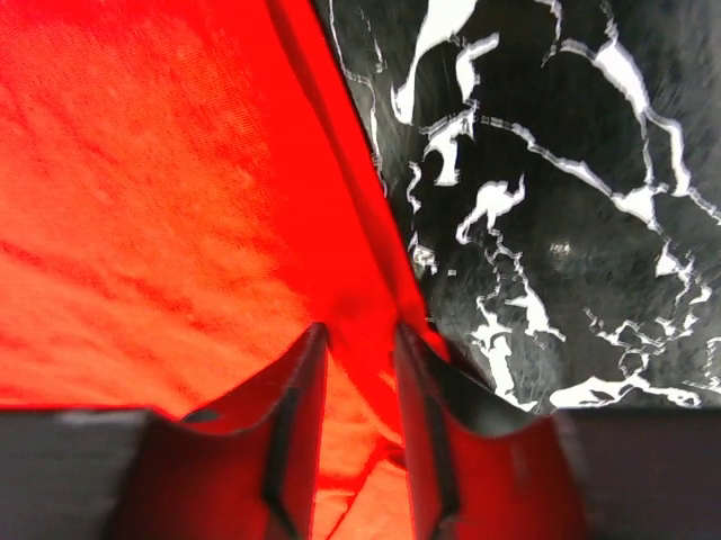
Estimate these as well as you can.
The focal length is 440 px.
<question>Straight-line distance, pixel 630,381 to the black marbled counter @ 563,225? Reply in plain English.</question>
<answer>The estimated distance from the black marbled counter @ 563,225 to pixel 630,381 is 6.2cm.</answer>
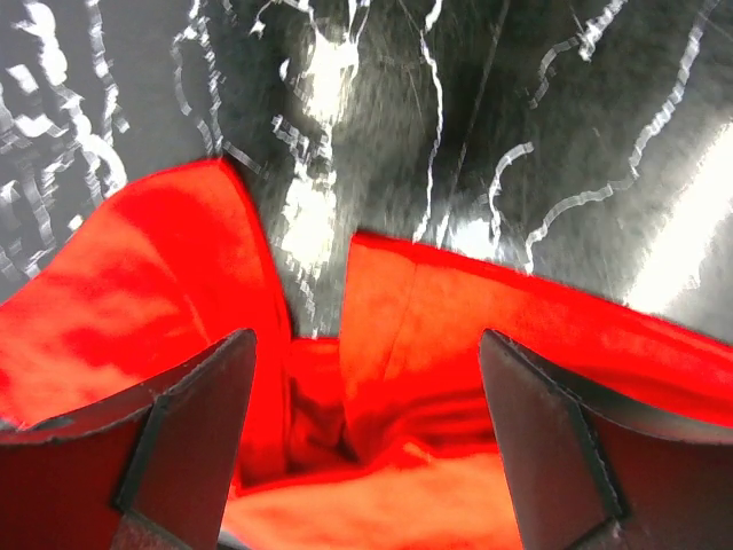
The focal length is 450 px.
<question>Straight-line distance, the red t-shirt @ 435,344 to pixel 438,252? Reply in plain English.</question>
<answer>The estimated distance from pixel 438,252 to the red t-shirt @ 435,344 is 4.5cm.</answer>
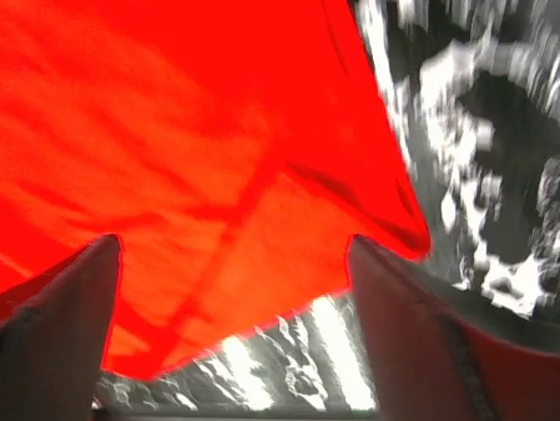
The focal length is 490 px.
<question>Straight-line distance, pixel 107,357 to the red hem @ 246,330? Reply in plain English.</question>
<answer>The estimated distance from the red hem @ 246,330 to pixel 107,357 is 12.4cm.</answer>
